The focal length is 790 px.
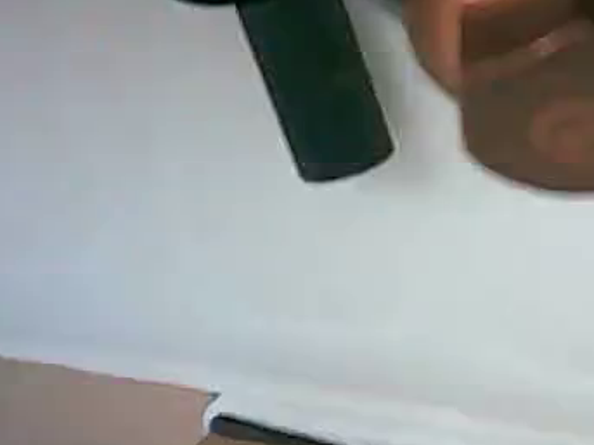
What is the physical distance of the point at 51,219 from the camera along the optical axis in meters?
0.258

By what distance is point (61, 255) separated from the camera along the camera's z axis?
25.5cm

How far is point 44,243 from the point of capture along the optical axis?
10.03 inches

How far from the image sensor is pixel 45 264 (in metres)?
0.253

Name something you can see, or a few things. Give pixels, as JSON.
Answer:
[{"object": "held bolt", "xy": [574, 45]}]

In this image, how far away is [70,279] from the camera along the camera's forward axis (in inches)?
9.96
